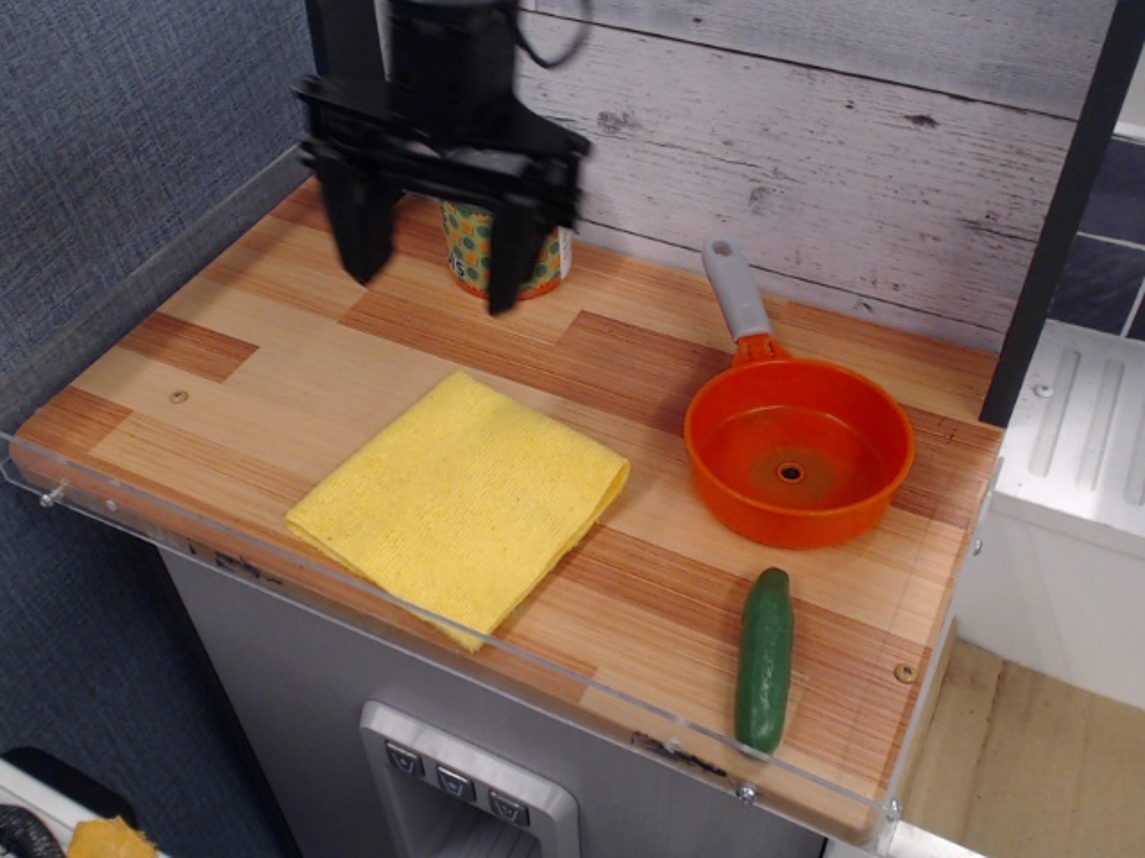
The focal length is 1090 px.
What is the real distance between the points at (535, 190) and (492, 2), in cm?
5.9
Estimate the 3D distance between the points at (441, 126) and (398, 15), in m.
0.035
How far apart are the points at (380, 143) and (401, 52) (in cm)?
5.0
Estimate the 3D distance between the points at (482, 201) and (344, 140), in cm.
5.1
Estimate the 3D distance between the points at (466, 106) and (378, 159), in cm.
4.4
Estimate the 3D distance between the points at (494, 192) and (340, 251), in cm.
6.4
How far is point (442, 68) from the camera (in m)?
0.332
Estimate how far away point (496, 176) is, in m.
0.365
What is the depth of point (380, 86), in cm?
36.8
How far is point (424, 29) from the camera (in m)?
0.326
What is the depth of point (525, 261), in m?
0.365
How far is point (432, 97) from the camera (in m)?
0.339
